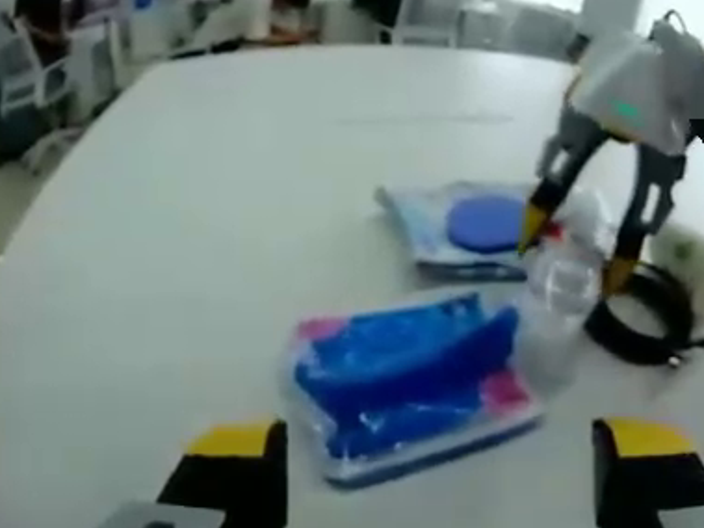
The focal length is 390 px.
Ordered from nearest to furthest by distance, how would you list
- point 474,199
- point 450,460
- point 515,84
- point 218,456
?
point 218,456, point 450,460, point 474,199, point 515,84

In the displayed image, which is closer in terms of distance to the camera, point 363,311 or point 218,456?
point 218,456

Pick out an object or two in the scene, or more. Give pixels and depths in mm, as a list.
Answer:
- bench [199,194]: 405 mm

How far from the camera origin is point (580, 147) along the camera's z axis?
0.23 metres

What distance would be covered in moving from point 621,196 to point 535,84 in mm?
545

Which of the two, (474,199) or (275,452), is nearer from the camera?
(275,452)

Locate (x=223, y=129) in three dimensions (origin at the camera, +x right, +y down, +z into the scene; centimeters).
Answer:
(-19.6, -19.3, 53.9)

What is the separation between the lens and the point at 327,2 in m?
2.56

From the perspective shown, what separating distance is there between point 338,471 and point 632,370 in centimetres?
21.9

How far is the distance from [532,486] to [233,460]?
173 mm

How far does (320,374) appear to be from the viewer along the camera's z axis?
207 millimetres

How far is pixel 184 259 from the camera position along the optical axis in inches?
12.84

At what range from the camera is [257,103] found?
62.1 centimetres

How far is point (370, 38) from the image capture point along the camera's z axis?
8.791ft

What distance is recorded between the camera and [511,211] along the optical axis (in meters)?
0.36

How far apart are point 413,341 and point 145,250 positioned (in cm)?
26.0

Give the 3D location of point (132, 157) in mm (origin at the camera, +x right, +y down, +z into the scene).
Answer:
(-318, -144, 483)

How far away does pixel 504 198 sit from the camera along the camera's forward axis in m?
0.38
